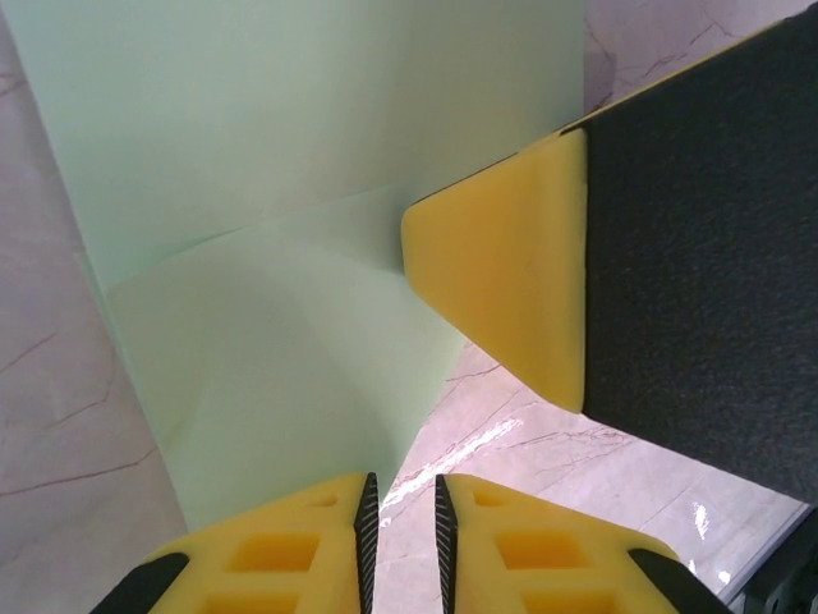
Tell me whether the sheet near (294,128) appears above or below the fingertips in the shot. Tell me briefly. The sheet near (294,128) appears above the fingertips in the shot.
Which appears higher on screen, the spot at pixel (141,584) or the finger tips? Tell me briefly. The finger tips are higher in the photo.
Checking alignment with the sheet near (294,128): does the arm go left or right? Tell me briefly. Left, no doubt.
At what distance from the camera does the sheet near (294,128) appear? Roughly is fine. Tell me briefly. Estimated at 8 centimetres.
